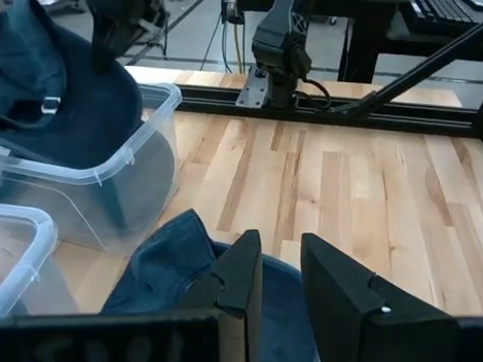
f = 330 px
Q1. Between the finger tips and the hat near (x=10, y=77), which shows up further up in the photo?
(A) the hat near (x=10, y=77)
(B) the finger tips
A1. (A)

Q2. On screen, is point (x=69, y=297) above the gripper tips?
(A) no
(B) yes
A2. (A)

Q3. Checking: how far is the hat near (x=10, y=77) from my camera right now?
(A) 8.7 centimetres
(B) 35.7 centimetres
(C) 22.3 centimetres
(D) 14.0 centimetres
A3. (B)

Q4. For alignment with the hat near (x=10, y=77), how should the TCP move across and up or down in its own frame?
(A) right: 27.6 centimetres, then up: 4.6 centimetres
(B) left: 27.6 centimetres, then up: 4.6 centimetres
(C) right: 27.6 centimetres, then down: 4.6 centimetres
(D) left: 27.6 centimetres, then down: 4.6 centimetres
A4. (B)

